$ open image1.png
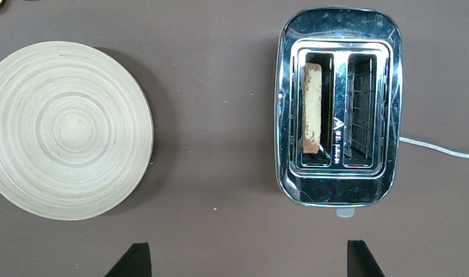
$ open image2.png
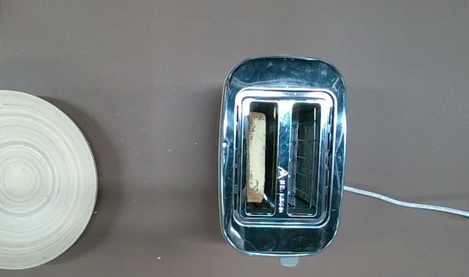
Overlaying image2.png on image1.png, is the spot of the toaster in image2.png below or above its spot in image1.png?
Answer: below
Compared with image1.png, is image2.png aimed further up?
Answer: yes
